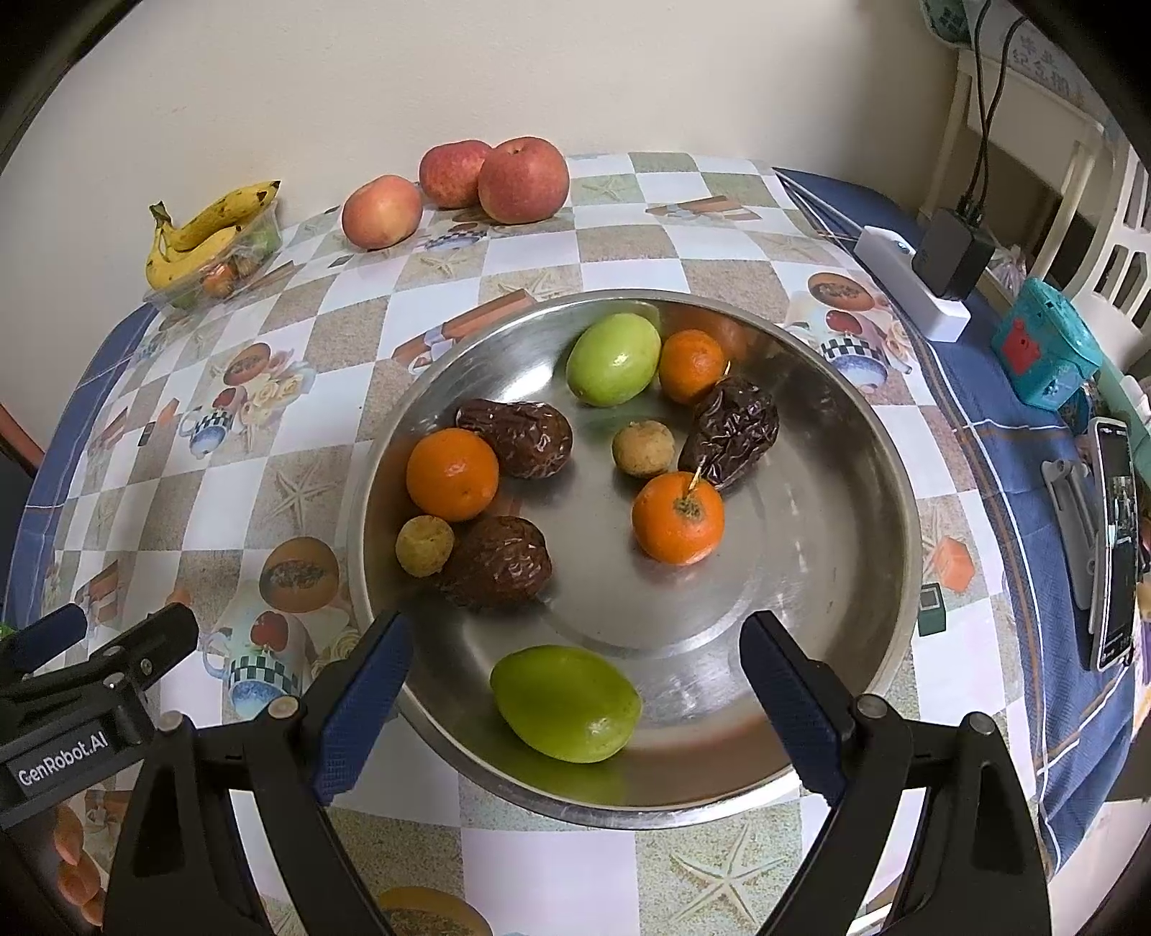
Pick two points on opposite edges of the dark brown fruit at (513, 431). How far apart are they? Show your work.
Real size ≈ 3.1 cm
Edges: (511, 476), (515, 403)
Apparent size = √((515 - 511)² + (476 - 403)²) = 73 px
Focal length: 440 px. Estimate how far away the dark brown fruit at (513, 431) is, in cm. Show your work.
Depth = focal length · real size / apparent size = 440 · 3.1 / 73 = 18.7 cm
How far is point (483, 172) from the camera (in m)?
0.28
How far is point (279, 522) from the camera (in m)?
0.20
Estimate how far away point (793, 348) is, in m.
0.19
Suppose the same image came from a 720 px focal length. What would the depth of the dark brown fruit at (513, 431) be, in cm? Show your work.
Depth = focal length · real size / apparent size = 720 · 3.1 / 73 = 30.6 cm
